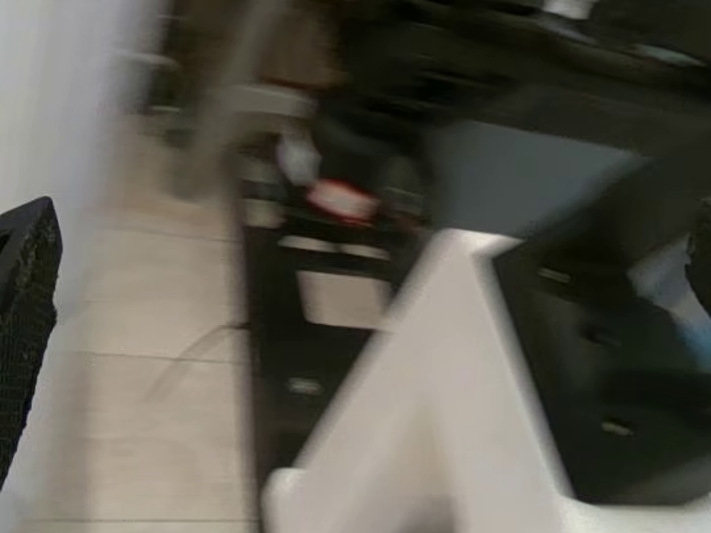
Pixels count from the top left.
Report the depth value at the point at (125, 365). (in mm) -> 1599mm.
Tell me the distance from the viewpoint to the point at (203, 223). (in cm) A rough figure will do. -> Approximately 194cm.
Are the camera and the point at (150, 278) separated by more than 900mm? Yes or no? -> yes
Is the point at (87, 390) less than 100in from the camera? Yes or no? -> yes
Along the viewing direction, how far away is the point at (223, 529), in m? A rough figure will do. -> Its depth is about 1.46m.
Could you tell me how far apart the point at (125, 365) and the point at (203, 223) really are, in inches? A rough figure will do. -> That's roughly 18in.
